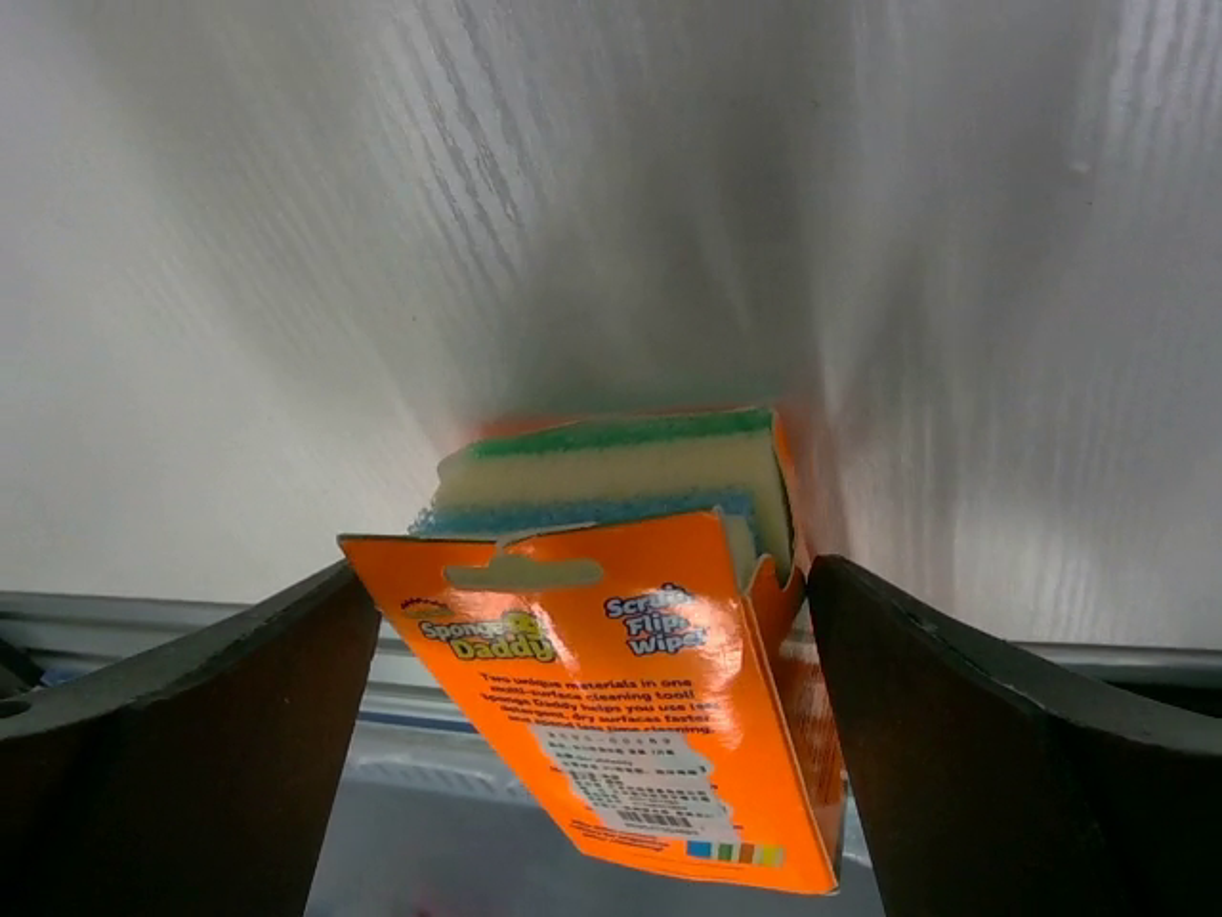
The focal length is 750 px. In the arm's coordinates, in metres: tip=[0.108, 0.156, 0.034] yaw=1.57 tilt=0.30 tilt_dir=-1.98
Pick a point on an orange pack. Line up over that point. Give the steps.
Orange pack: pixel (642, 688)
Going straight down, the gripper lands at: (592, 566)
Gap right in the image ≈ 0.016 m
Gap up in the image ≈ -0.004 m
Image right, in the arm's axes = (cos(yaw), sin(yaw)) = (cos(1.57), sin(1.57)) = (0.001, 1.000)
Image up, in the arm's axes = (-sin(yaw), cos(yaw)) = (-1.000, 0.001)
Move = gap right × image right + gap up × image up = 0.016 × (0.001, 1.000) + (-0.004) × (-1.000, 0.001) = (0.004, 0.016) m
New position = tip + move = (0.108, 0.156) + (0.004, 0.016) = (0.112, 0.172) m
Distance to move = √(0.004² + 0.016²) = 0.016 m
Lined up already (within 0.02 m)? 0.016 < 0.02, so yes
